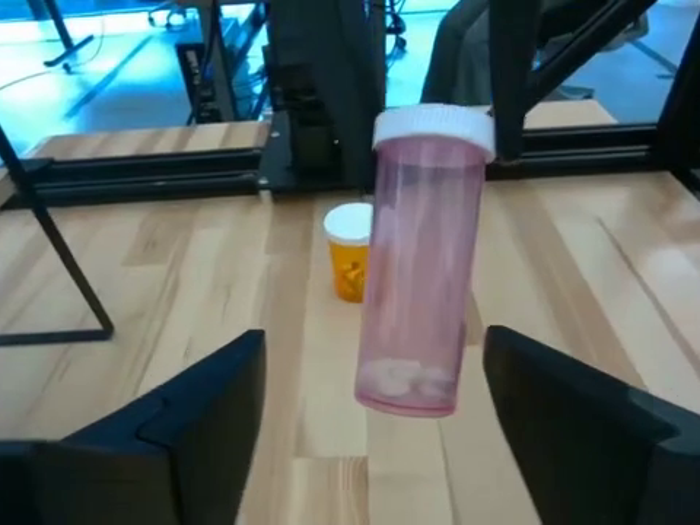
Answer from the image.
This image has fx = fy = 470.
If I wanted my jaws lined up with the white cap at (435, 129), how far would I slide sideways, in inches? Close to 0.4 inches to the right.
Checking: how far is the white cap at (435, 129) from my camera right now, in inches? It's roughly 3.7 inches from the lens.
